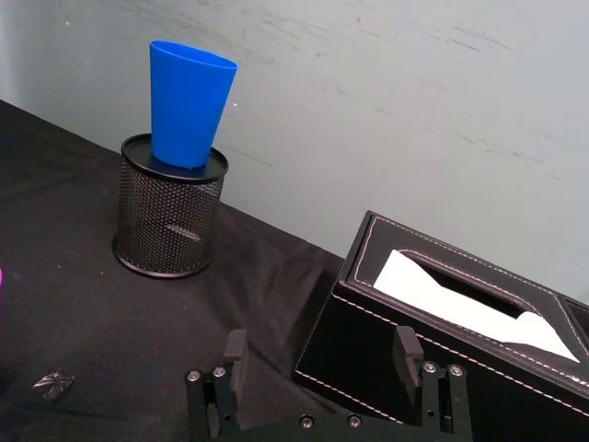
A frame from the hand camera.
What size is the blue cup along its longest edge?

About 9.3 cm

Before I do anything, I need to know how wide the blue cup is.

About 5.0 cm

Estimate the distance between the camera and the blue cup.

About 24.2 cm

